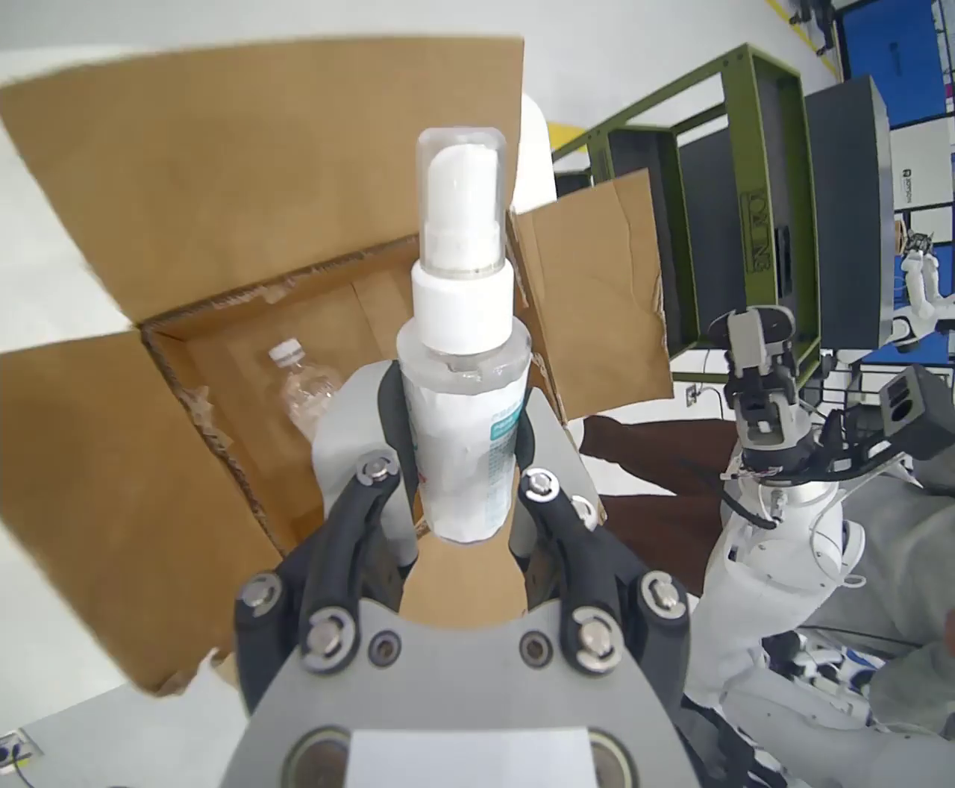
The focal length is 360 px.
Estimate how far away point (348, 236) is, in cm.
24.6
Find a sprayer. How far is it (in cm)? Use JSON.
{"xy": [460, 336], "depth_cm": 9.3}
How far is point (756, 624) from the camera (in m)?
0.38
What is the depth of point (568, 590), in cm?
6.5
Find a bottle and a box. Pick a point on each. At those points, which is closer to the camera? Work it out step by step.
Bottle: pixel (303, 393), depth ≈ 38.0 cm
Box: pixel (224, 187), depth ≈ 18.7 cm
Comparison: 18.7 < 38.0
Closer: box
